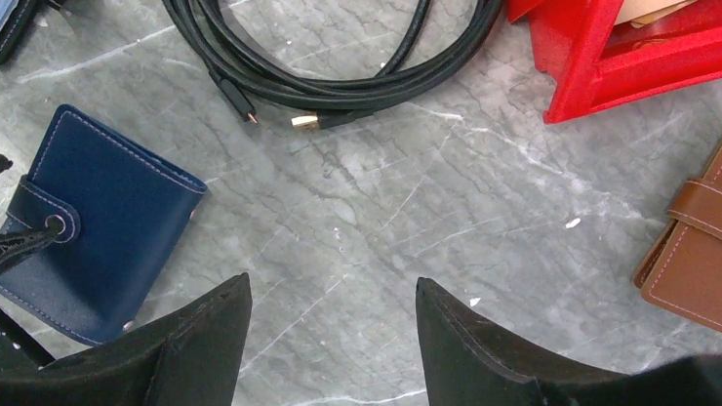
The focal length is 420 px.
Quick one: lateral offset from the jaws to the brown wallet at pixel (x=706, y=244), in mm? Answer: 184mm to the right.
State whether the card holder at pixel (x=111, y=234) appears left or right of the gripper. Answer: Left.
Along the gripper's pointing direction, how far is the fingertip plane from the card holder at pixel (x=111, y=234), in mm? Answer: 51mm.
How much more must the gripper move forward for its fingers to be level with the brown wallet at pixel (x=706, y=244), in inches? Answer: 1.9in.
